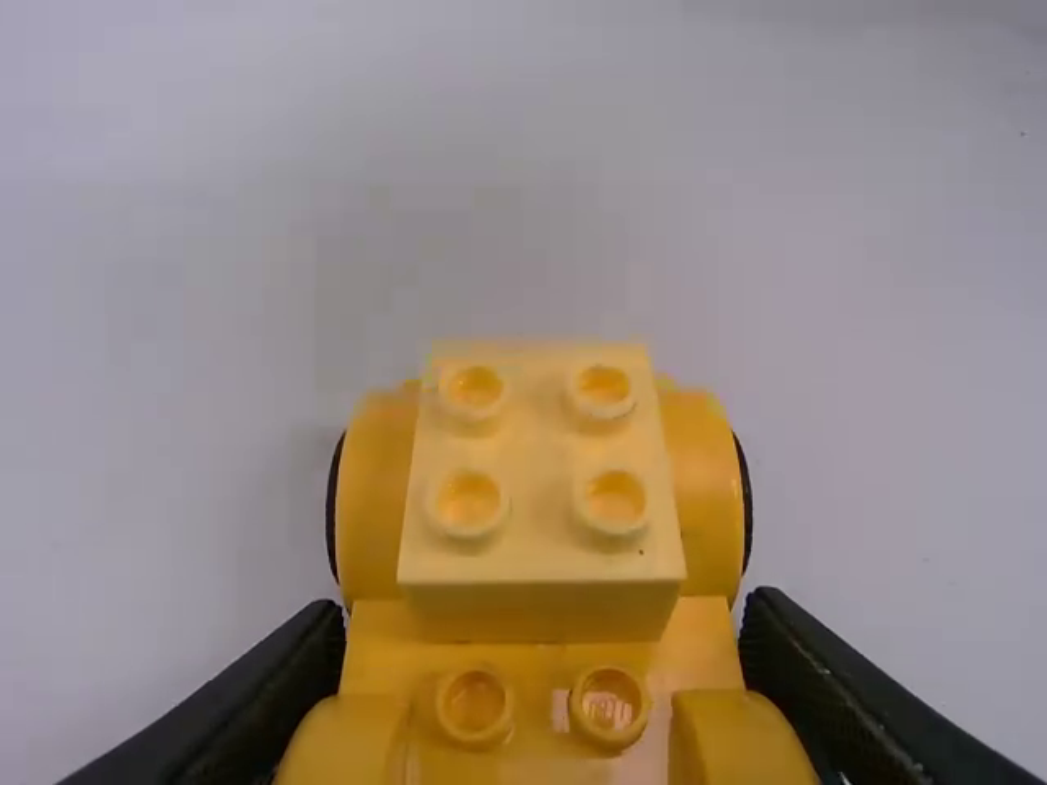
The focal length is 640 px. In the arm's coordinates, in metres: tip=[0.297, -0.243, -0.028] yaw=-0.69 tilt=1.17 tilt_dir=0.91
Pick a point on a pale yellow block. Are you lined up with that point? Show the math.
Pale yellow block: pixel (540, 432)
Going straight down, the gripper lands at: (540, 630)
Offset right in the image: about 0.001 m
Offset up in the image: about 0.015 m
Image right, in the arm's axes = (cos(yaw), sin(yaw)) = (cos(-0.69), sin(-0.69)) = (0.771, -0.637)
Image up, in the arm's axes = (-sin(yaw), cos(yaw)) = (0.637, 0.771)
Move = offset right * image right + offset up * image up = 0.001 * (0.771, -0.637) + 0.015 * (0.637, 0.771) = (0.010, 0.011) m
New position = tip + move = (0.297, -0.243) + (0.010, 0.011) = (0.307, -0.232) m
Length of the move = sqrt(0.010^2 + 0.011^2) = 0.015 m
Lined up (within 0.02 m)? 0.015 < 0.02, so yes
